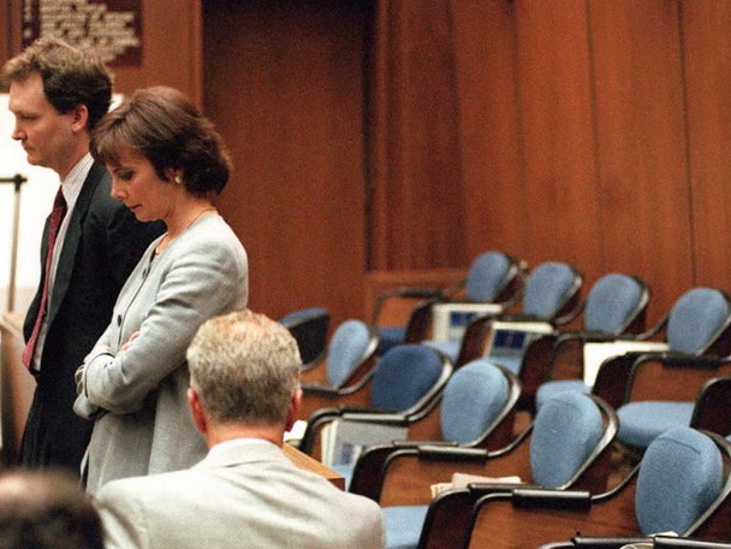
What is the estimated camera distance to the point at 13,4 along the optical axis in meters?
14.9

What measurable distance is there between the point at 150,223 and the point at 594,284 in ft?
27.0

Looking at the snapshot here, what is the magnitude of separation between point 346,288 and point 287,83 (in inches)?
60.8

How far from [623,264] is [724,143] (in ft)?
6.21

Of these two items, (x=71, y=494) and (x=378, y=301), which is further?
(x=378, y=301)

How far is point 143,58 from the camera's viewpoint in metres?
15.9

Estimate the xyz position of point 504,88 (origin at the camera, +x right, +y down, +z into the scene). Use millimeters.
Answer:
(868, -1161, 16126)

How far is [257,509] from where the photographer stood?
361 centimetres

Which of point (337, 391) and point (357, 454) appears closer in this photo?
point (357, 454)

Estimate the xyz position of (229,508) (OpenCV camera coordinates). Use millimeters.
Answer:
(-189, 323, 3573)

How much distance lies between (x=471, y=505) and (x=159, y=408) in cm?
240

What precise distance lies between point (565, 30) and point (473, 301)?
64.4 inches

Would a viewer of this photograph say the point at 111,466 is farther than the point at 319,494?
Yes

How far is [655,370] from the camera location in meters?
10.3

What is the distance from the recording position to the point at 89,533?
2427 millimetres

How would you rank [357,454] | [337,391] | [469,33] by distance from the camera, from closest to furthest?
[357,454], [337,391], [469,33]

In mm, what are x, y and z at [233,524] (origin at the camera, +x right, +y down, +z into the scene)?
(-182, 345, 3577)

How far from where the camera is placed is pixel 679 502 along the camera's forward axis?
6442mm

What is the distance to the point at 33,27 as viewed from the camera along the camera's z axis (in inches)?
587

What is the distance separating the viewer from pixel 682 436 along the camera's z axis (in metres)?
6.62

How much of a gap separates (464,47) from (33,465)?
11.2m

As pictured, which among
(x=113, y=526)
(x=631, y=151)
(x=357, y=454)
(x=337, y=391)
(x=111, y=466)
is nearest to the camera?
(x=113, y=526)

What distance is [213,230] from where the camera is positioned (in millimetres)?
4885
